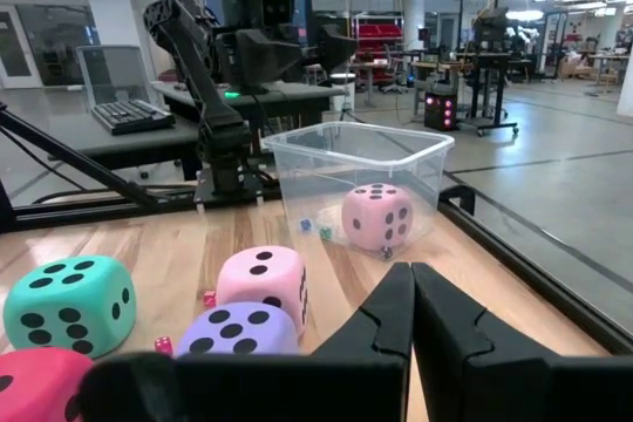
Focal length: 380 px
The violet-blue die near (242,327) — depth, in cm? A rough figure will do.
Approx. 30 centimeters
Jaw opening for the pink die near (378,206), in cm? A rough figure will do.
Approx. 10 centimeters
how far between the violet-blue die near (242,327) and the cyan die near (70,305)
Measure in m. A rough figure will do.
Approx. 0.18 meters
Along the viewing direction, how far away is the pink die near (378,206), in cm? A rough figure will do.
Approx. 52 centimeters
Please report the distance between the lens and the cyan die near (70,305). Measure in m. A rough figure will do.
Approx. 0.34 meters
